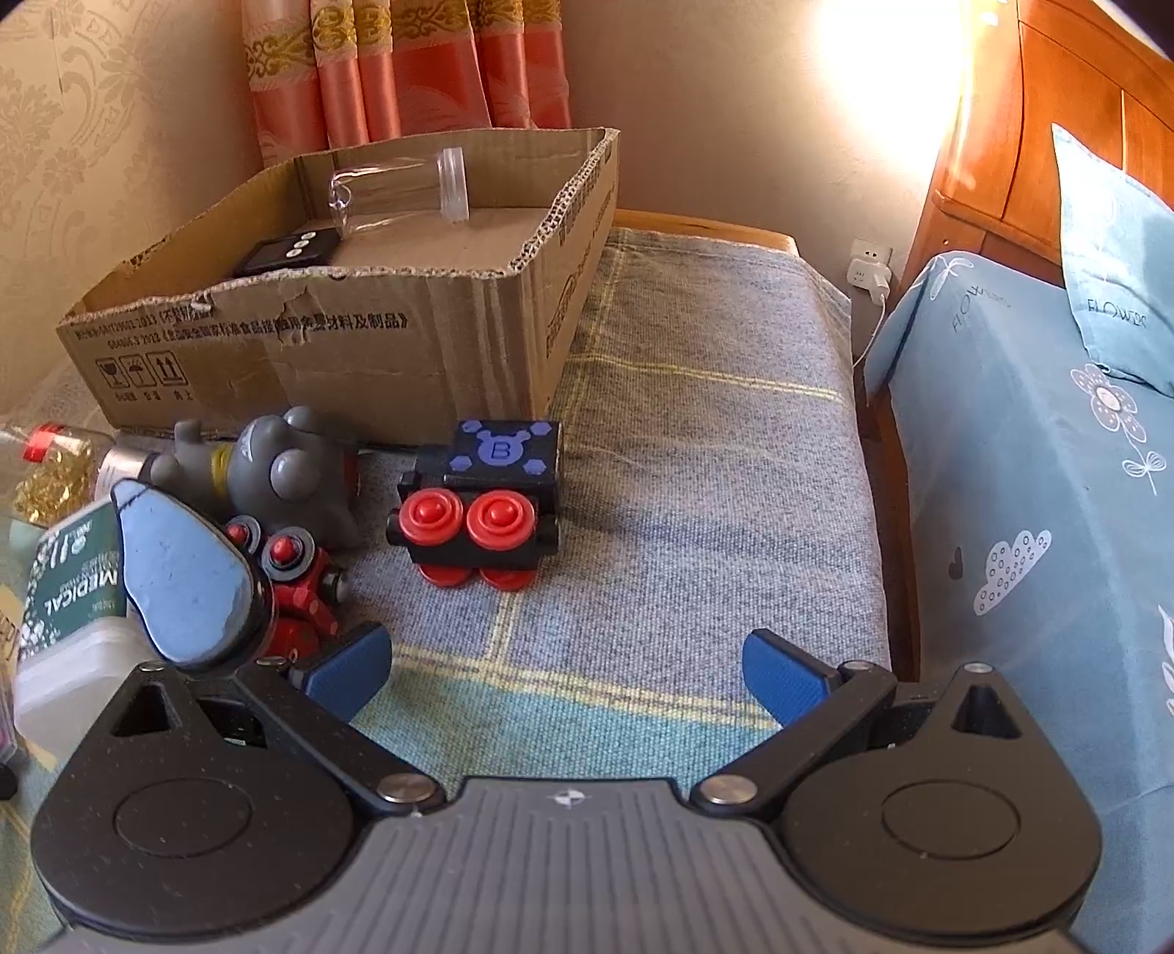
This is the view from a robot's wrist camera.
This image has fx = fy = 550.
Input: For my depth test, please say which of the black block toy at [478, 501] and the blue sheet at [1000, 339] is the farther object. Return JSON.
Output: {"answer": "blue sheet"}
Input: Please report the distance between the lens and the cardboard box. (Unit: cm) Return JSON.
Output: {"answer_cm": 16}
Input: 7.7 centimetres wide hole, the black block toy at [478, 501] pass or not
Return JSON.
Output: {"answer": true}
